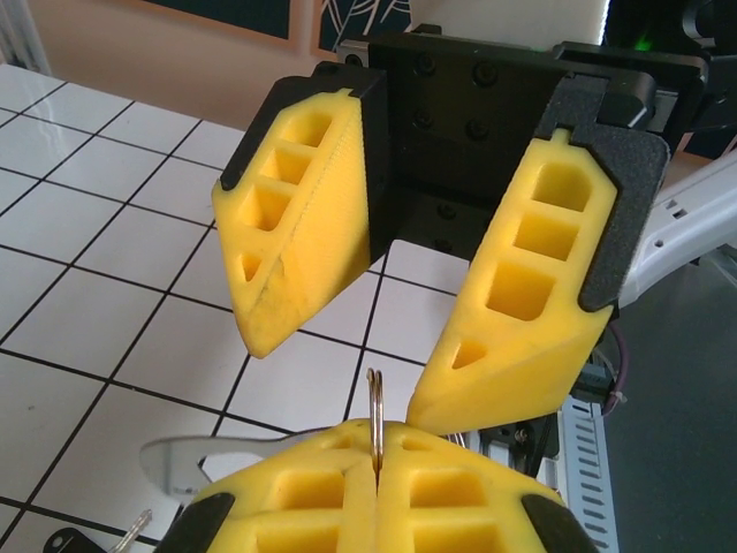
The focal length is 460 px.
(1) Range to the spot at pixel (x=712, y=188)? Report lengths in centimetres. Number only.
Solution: 33.0
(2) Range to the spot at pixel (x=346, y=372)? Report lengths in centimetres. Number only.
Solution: 42.4
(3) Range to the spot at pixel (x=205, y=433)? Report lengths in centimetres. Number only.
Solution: 36.6
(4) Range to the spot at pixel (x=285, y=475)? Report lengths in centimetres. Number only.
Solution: 7.1
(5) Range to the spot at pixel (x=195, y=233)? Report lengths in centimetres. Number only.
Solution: 50.1
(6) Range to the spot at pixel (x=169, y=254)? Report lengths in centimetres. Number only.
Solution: 47.6
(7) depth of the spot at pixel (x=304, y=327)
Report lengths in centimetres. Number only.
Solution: 44.7
